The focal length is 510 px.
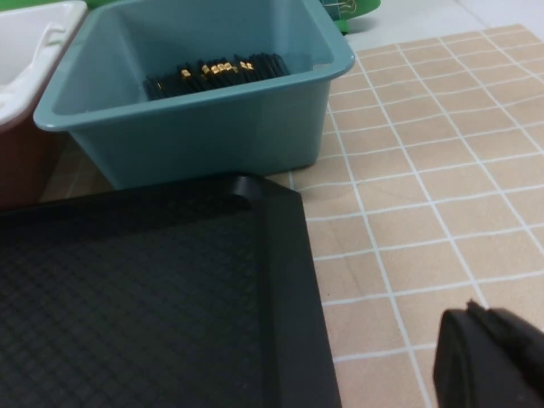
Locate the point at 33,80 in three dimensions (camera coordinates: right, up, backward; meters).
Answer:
(-0.192, 0.099, -0.425)

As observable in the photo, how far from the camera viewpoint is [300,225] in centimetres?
32.7

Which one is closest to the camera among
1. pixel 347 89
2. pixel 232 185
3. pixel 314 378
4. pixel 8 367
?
pixel 314 378

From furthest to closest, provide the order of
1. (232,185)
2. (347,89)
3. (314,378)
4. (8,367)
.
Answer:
1. (347,89)
2. (232,185)
3. (8,367)
4. (314,378)

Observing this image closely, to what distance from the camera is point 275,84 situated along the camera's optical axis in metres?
0.35

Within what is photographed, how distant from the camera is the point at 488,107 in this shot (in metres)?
0.48

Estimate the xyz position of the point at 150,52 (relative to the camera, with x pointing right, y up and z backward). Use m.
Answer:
(-0.145, 0.182, -0.627)

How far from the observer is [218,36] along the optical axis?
2.043 ft

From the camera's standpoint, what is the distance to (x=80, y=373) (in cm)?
29.1

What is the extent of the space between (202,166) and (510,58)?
0.37 metres

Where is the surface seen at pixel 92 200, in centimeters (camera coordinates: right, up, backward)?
(-14.3, 0.2, -41.5)

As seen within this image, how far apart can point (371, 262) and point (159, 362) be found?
0.15m

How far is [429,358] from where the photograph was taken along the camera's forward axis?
27.3cm

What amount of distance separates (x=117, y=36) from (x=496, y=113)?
0.42 metres

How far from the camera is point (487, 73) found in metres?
0.54

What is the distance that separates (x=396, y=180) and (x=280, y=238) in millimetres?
136

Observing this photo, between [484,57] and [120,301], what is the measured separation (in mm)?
469

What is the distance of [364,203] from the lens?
0.39m

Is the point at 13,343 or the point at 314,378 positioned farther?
the point at 13,343

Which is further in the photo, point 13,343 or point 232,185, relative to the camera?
point 232,185

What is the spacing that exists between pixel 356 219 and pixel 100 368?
0.20 metres

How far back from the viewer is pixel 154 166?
410 millimetres

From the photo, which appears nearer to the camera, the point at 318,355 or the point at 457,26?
the point at 318,355
